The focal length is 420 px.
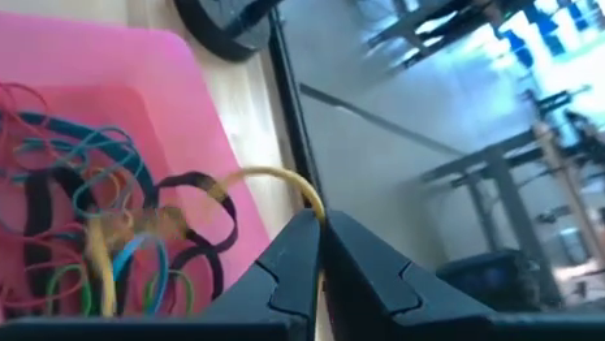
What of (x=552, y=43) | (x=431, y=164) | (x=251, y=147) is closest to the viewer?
(x=251, y=147)

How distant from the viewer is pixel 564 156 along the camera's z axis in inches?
117.95

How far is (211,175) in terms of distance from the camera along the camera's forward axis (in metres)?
0.35

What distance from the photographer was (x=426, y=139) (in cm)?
355.4

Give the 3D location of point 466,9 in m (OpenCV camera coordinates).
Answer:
(1.314, -1.291, 3.402)

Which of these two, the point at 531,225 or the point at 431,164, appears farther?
the point at 431,164

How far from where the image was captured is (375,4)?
3810 millimetres

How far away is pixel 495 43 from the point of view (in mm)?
4173

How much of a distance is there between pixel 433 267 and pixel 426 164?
905 mm

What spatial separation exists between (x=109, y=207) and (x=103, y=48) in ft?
0.39

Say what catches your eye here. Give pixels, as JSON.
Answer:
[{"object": "yellow rubber band", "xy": [298, 181]}]

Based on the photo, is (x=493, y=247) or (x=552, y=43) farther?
(x=552, y=43)

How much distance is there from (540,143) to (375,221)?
1.53 meters

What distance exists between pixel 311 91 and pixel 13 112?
89.26 inches

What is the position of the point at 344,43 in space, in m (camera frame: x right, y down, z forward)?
(0.304, -0.934, 3.109)

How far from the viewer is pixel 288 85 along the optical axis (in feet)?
1.79

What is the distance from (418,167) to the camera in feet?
10.39

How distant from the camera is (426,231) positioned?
2805 millimetres
